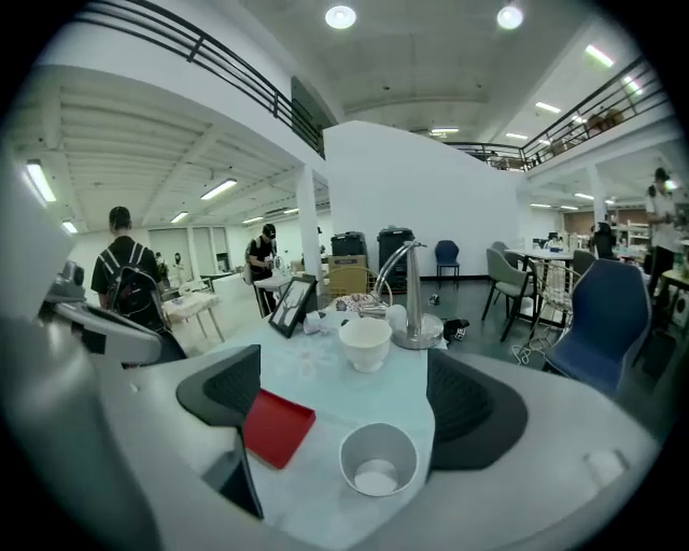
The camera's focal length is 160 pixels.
closer one? point (436, 137) / point (249, 132)
point (249, 132)
closer one? point (266, 287) / point (385, 127)
point (266, 287)
closer one? point (448, 334) / point (196, 286)
point (448, 334)
does point (218, 203) sit further than 5 feet away from the lens
yep
